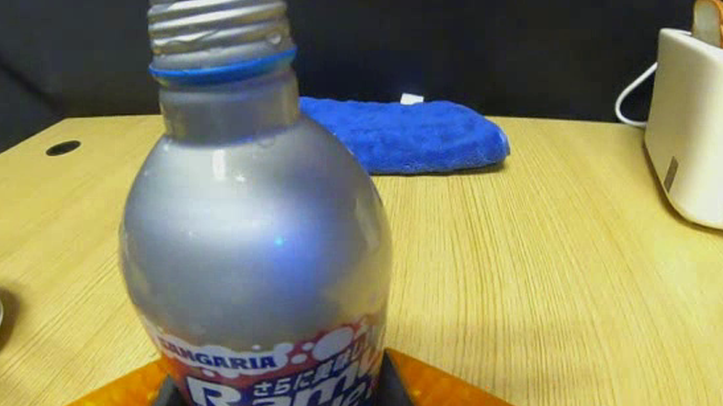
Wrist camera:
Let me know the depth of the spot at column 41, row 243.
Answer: 26.8 centimetres.
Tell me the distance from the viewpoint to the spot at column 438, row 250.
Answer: 27.0 centimetres.
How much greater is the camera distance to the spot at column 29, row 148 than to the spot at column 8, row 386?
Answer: 30.0 centimetres.
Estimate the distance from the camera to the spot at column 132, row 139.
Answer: 44.1 centimetres.
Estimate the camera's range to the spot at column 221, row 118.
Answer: 6.9 centimetres.
